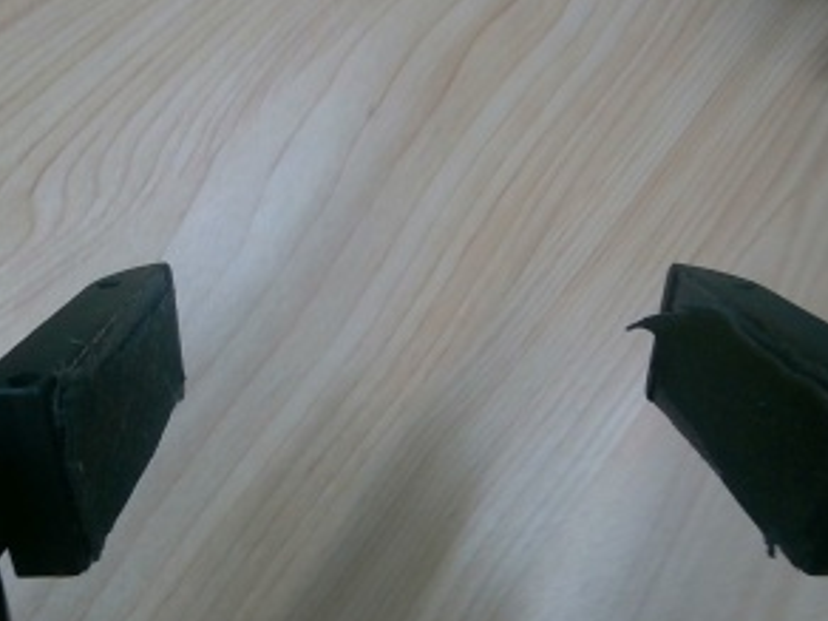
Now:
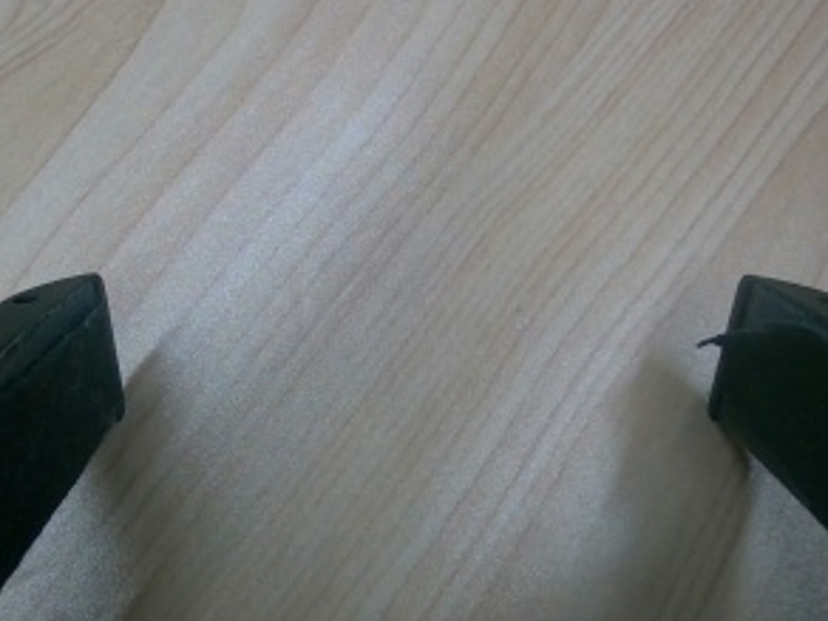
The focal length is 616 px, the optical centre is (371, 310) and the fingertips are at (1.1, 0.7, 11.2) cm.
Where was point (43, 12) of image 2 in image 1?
[82, 222]
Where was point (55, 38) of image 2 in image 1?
[92, 248]
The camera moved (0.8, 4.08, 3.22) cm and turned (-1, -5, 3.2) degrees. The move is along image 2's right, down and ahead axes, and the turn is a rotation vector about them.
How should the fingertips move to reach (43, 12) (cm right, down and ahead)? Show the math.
Match in image 1: (82, 222)
Lens distortion: small
With the camera's turn undone = (82, 222) rotated by (1, 5, -3.2) degrees = (140, 229)
Shift in y = 229 − 12 = 217 px
Pixels from centre = 229 − 310 = -81 px
Depth = (focal length × move down − pixels from centre × move ahead) ÷ shift = (616 × 4.08 − (-81) × 3.22) ÷ 217 = (2513.28 − (-260.82)) ÷ 217 = 2774.1 ÷ 217 = 12.8 cm
Right of the camera = (x − centre x) × depth ÷ focal length = (43 − 371) × 12.8 ÷ 616 = -6.8 cm
Down from the camera = (y − centre y) × depth ÷ focal length = (12 − 310) × 12.8 ÷ 616 = -6.2 cm
Offset = (right, down, depth) − fingertips = (-6.8, -6.2, 12.8) − (1.1, 0.7, 11.2) = (-7.9, -6.9, 1.6) cm
Would closing now pinch that exact spot? no
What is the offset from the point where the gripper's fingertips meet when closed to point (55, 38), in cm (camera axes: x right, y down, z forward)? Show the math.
Match in image 1: (92, 248)
Lens distortion: small
With the camera's turn undone = (92, 248) rotated by (1, 5, -3.2) degrees = (151, 253)
Shift in y = 253 − 38 = 215 px
Pixels from centre = 253 − 310 = -57 px
Depth = (focal length × move down − pixels from centre × move ahead) ÷ shift = (616 × 4.08 − (-57) × 3.22) ÷ 215 = (2513.28 − (-183.54)) ÷ 215 = 2696.82 ÷ 215 = 12.5 cm
Right of the camera = (x − centre x) × depth ÷ focal length = (55 − 371) × 12.5 ÷ 616 = -6.4 cm
Down from the camera = (y − centre y) × depth ÷ focal length = (38 − 310) × 12.5 ÷ 616 = -5.5 cm
Offset = (right, down, depth) − fingertips = (-6.4, -5.5, 12.5) − (1.1, 0.7, 11.2) = (-7.5, -6.2, 1.3) cm
Would closing now pinch that exact spot? no
